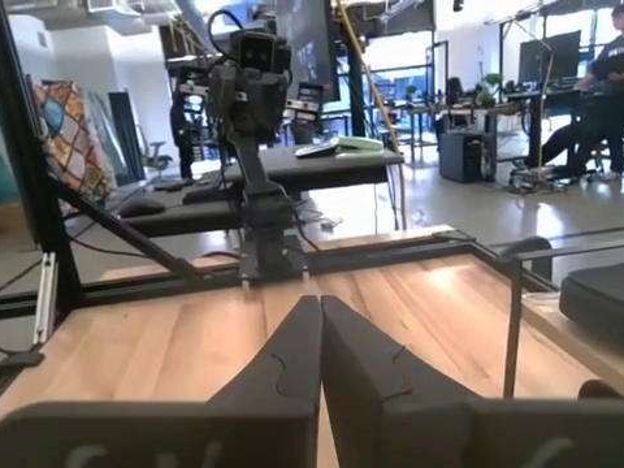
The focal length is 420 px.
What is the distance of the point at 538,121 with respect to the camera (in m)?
4.338

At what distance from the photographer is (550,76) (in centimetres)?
431.6

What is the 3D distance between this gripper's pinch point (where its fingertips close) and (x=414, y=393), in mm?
50

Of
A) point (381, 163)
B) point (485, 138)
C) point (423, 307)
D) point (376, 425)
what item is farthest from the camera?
point (485, 138)

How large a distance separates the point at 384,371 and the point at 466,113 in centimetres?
553.4

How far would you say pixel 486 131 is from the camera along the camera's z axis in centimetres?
493.7

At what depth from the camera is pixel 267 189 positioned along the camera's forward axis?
71.6 cm

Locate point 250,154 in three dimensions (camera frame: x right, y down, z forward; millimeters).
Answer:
(-105, -134, 704)

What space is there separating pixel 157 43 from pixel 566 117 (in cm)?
465.9

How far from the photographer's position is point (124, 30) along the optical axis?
4.989 meters

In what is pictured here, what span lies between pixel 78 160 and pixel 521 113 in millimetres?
5045

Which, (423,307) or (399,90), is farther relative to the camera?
(399,90)

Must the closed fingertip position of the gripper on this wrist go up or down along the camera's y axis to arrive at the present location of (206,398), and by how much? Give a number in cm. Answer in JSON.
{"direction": "down", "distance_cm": 16.3}

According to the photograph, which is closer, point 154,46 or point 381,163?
point 381,163

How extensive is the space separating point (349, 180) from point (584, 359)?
2.740 feet

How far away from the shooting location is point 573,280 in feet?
0.872

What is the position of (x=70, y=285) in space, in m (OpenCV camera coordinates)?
(-0.418, 0.089, 0.698)

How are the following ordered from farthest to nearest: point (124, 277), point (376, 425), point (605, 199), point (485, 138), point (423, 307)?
point (485, 138) → point (605, 199) → point (124, 277) → point (423, 307) → point (376, 425)

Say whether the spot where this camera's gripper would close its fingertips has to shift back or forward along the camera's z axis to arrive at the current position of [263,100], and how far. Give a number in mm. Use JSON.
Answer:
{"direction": "forward", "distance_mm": 372}

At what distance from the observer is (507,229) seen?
11.025 feet

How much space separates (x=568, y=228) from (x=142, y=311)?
3.426m

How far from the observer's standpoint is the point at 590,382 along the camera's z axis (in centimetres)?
34.8

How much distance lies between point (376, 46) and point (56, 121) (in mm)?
3966

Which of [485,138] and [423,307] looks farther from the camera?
[485,138]

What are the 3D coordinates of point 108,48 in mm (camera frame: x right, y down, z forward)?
(-2489, -2264, 4963)

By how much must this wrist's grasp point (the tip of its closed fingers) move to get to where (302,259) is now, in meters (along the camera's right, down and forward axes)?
(-0.022, 0.027, 0.651)

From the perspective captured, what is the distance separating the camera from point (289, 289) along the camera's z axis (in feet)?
2.336
